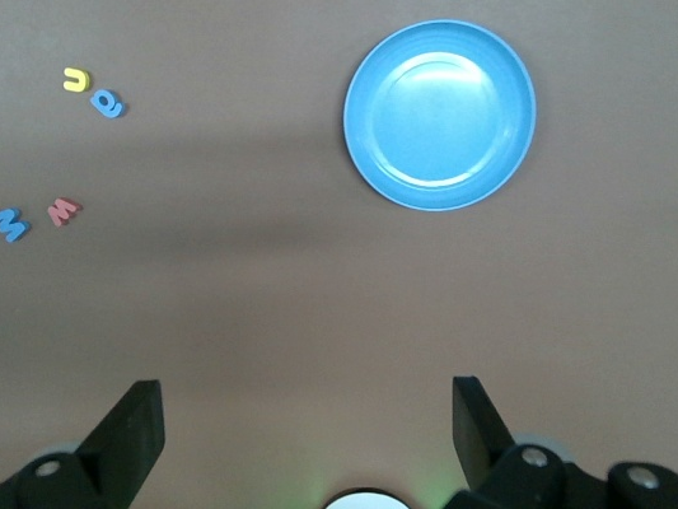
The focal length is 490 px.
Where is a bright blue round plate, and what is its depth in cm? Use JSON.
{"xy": [442, 102], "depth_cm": 52.2}
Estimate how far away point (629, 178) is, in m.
0.54
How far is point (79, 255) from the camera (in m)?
0.59
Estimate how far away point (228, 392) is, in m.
0.64
